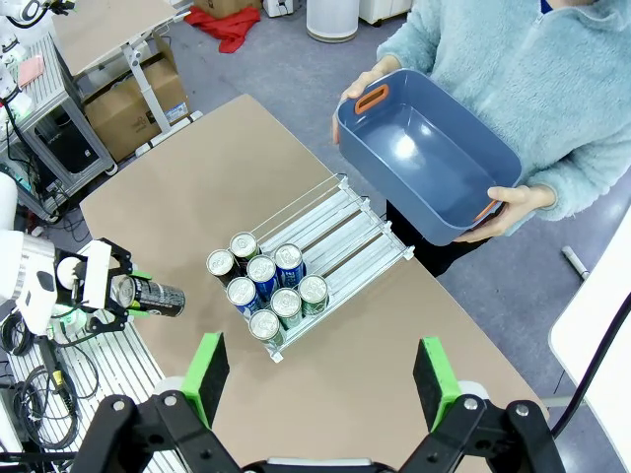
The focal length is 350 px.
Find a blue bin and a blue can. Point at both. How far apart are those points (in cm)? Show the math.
Blue bin: at (419, 147), depth ≈ 62.9 cm
Blue can: at (288, 256), depth ≈ 63.1 cm
Difference in the image plane ≈ 31.8 cm
Depth difference = 63.1 − 62.9 = 0.2 cm
Distance = √(difference in the image plane² + depth difference²) = √(31.8² + 0.2²) = 31.8 cm
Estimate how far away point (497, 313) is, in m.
1.64
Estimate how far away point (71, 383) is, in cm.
77.3
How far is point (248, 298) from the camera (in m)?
0.60
